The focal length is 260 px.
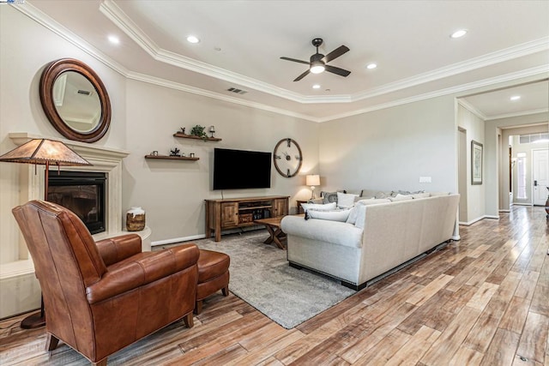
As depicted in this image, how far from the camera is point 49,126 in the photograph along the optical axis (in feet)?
9.39

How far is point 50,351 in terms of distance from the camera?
1.77 metres

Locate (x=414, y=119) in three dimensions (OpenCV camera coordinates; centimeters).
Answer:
(287, -130, 534)

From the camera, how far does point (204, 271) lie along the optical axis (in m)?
2.23

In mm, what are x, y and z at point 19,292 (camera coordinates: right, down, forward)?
(-2197, 945, 2250)

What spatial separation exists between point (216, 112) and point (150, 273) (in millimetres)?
4087

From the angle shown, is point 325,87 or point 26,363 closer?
point 26,363

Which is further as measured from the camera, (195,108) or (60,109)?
(195,108)

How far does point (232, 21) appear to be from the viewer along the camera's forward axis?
3098 mm

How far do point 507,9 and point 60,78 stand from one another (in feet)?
16.5

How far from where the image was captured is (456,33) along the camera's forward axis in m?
3.29

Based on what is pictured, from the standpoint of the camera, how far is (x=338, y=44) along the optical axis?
3.61 meters

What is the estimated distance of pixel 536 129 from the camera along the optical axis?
7637 millimetres

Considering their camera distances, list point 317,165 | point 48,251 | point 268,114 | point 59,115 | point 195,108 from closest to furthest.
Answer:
1. point 48,251
2. point 59,115
3. point 195,108
4. point 268,114
5. point 317,165

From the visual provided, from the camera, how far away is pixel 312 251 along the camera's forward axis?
3061 millimetres

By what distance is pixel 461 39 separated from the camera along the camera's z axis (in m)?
3.43

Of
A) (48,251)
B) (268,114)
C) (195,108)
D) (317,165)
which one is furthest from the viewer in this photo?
(317,165)

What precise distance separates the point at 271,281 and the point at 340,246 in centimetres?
88

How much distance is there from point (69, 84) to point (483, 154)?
9.31m

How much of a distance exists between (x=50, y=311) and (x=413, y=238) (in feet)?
12.1

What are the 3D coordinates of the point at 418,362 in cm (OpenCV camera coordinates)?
(91, 114, 166)

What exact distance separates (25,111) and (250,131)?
3746 mm

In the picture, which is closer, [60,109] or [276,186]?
[60,109]
